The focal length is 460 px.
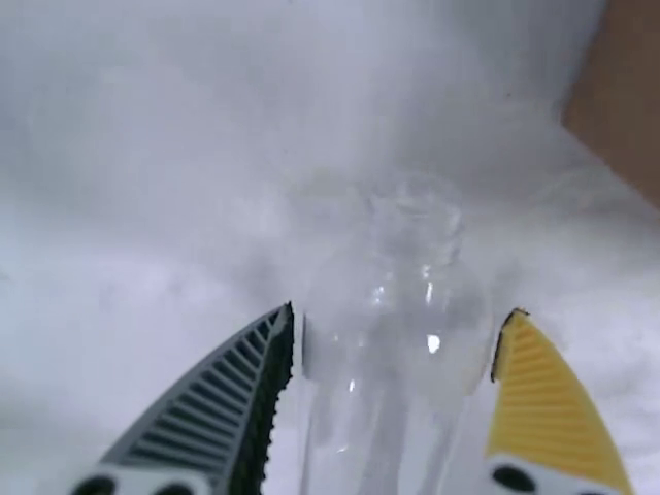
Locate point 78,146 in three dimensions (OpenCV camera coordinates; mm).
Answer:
(-64, -26, 118)

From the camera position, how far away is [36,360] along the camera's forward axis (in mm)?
154

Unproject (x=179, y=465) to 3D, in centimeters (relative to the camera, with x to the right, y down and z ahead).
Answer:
(-2.6, 3.7, 8.0)

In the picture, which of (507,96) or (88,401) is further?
(88,401)

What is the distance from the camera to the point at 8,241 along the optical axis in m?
0.132

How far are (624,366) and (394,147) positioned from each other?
10.0 cm

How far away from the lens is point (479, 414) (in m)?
0.146

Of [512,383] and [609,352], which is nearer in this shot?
[512,383]

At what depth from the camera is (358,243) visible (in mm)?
124

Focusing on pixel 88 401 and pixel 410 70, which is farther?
pixel 88 401

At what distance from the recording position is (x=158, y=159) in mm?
119

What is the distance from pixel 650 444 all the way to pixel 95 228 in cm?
19.1

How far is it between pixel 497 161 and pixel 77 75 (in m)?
0.102

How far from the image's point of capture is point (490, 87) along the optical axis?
107 mm

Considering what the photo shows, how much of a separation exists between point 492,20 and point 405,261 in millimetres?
59

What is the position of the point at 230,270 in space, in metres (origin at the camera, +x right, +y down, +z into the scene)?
(-0.029, 0.006, 0.134)

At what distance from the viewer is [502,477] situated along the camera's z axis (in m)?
0.075

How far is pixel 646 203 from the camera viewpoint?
4.64 inches

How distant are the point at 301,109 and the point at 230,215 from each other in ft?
0.112

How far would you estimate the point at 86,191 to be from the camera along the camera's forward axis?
12.4cm

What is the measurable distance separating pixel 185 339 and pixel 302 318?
0.041 meters
